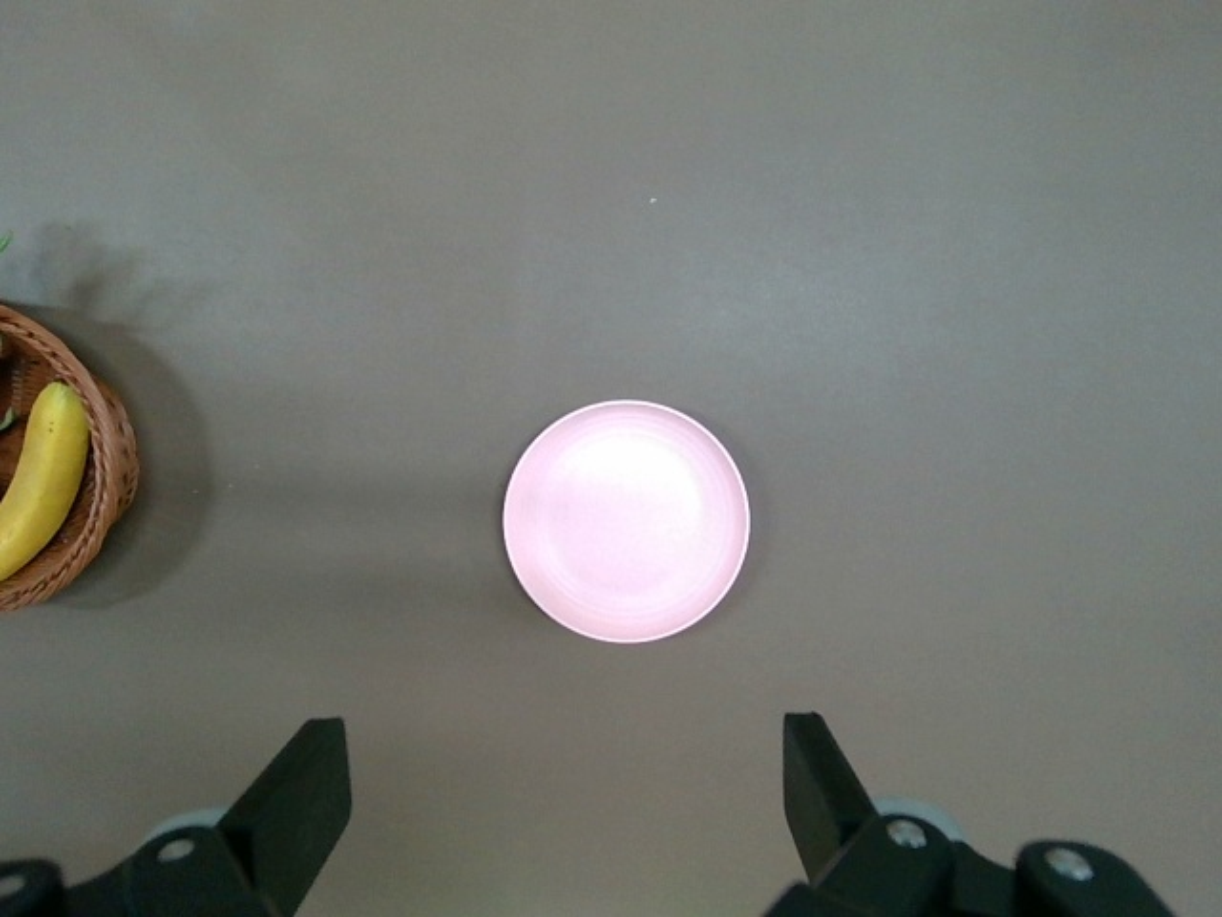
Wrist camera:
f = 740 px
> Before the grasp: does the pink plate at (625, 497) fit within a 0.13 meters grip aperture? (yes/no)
No.
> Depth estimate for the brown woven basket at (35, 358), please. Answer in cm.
Approximately 58.8 centimeters.
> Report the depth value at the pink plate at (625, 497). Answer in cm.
Approximately 60.2 centimeters.
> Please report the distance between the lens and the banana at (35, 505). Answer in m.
Approximately 0.573 meters.
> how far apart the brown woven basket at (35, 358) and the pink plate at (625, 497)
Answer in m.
Approximately 0.487 meters.
